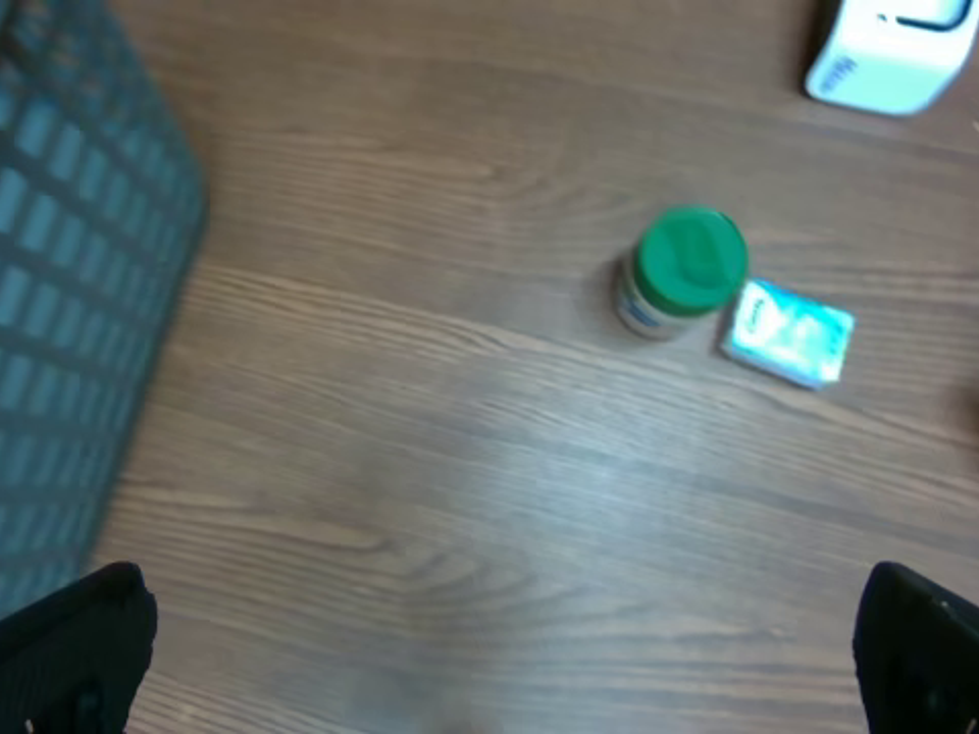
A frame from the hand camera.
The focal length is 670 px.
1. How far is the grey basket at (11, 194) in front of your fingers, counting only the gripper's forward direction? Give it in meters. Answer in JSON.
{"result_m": 0.208}
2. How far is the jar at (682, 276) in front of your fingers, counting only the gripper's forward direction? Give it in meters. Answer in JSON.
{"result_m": 0.307}
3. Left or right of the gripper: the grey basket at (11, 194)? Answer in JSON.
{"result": "left"}
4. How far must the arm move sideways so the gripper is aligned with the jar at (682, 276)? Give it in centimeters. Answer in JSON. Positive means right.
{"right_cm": 12.3}
